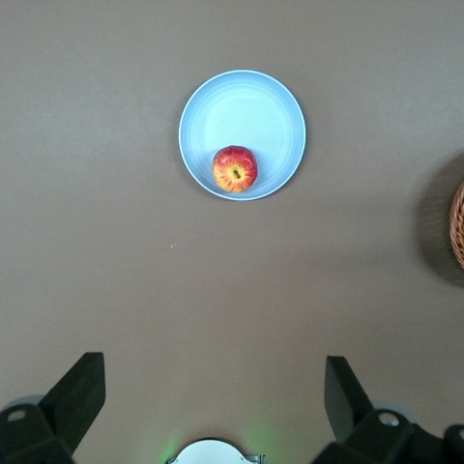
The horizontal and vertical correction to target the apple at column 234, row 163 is 0.003 m to the right and 0.134 m up.
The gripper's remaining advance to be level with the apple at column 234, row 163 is 0.404 m.
